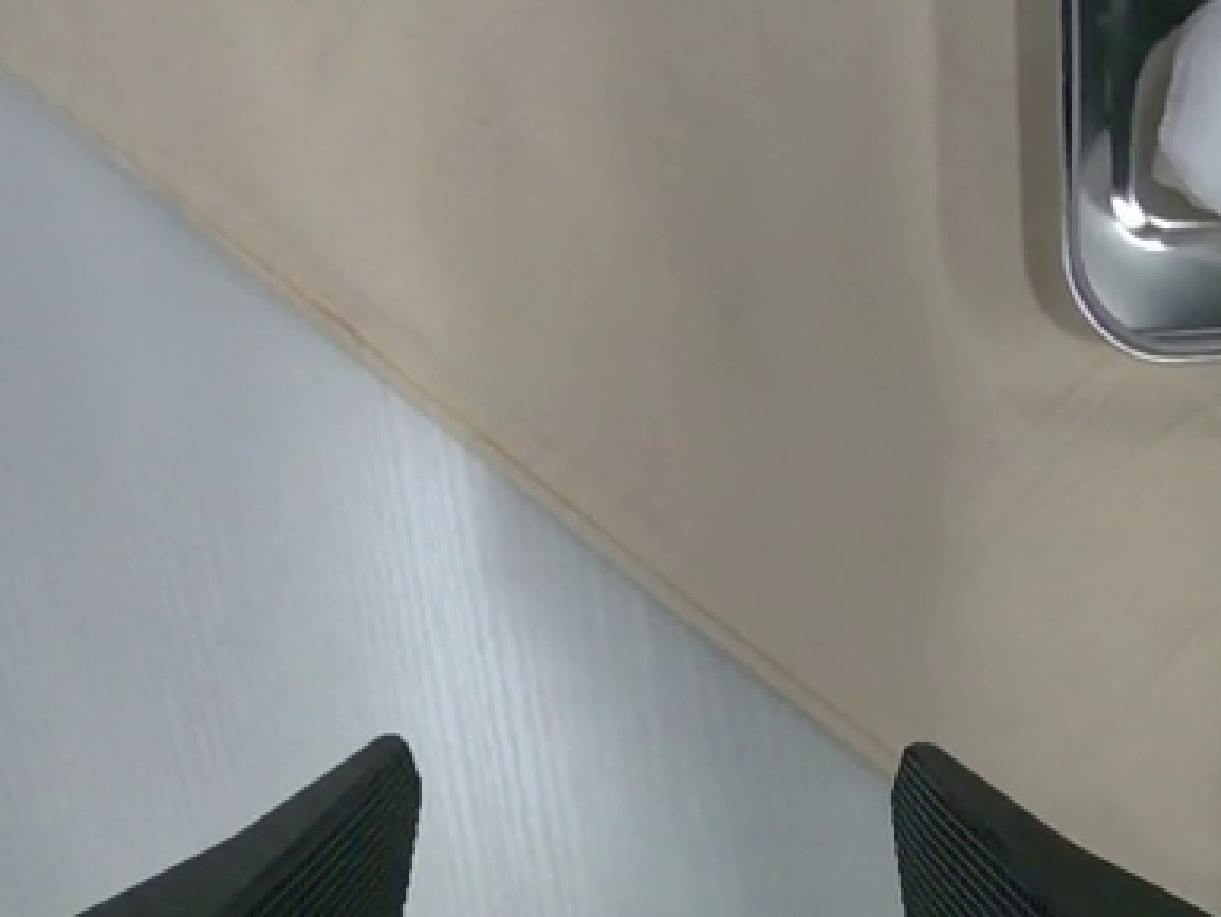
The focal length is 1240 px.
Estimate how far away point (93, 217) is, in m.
0.32
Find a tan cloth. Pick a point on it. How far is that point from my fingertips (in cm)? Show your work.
Where the fingertips would meet: at (652, 766), depth ~ 14.9 cm
Tan cloth: at (645, 141), depth ~ 32.5 cm
Forward = object depth - fingertip depth = 32.5 - 14.9 = 17.6 cm
Right of the fingertips ~ -0.3 cm
Down from the fingertips ~ -14.0 cm
Straight-line distance = sqrt(forward**2 + right**2 + down**2) = sqrt(17.6**2 + (-0.3)**2 + (-14.0)**2) = 22.5 cm
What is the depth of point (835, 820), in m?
0.36
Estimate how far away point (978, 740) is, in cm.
35.7
